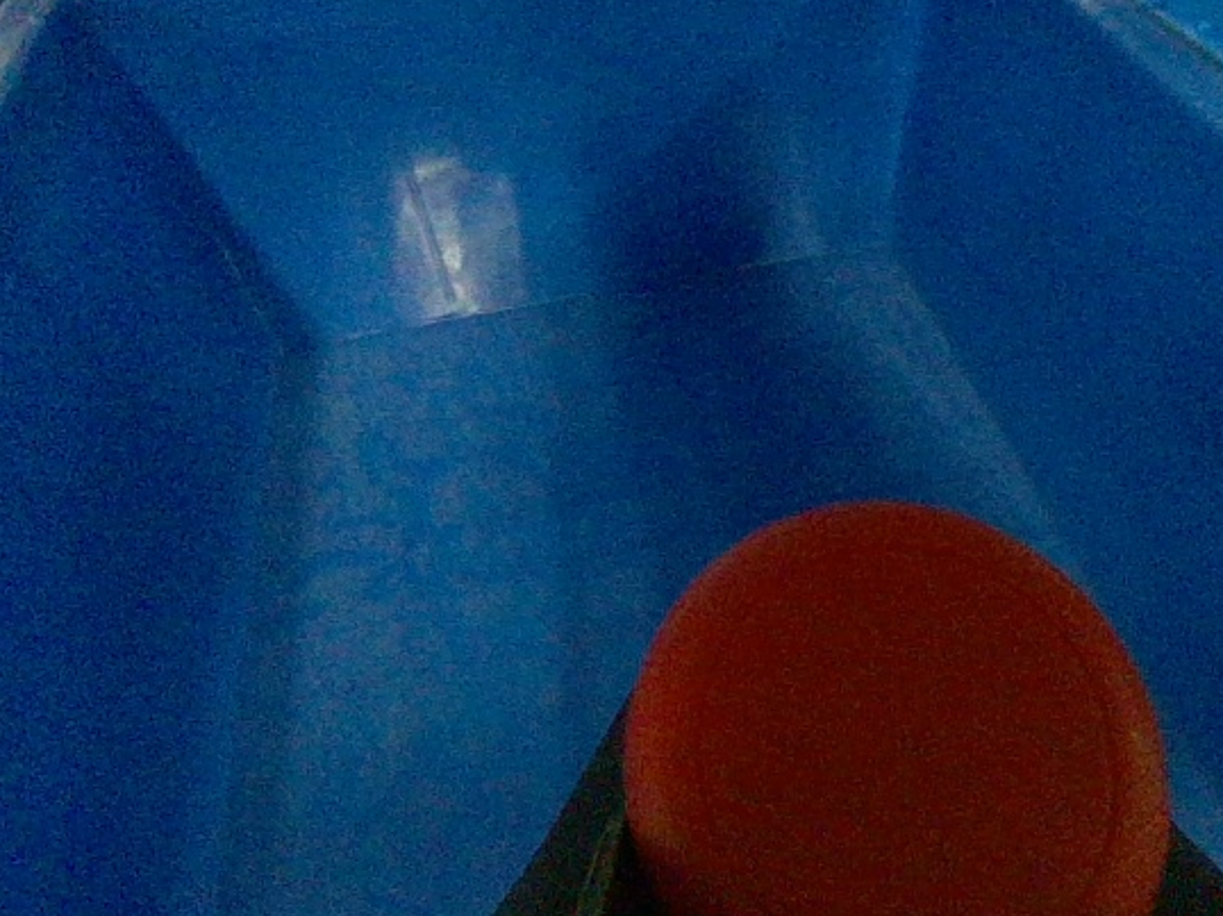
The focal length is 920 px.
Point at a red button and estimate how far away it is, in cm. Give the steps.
Position in the image: (901, 753)
Endpoints: (624, 747), (1162, 747)
Size in the image = 1162 - 624 = 538 px
True size ~ 4.0 cm
Distance = focal length * true size / size in the image = 920 * 4.0 / 538 = 6.8 cm
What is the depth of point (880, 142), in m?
0.430
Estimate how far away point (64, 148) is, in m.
0.293
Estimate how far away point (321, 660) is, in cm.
33.4
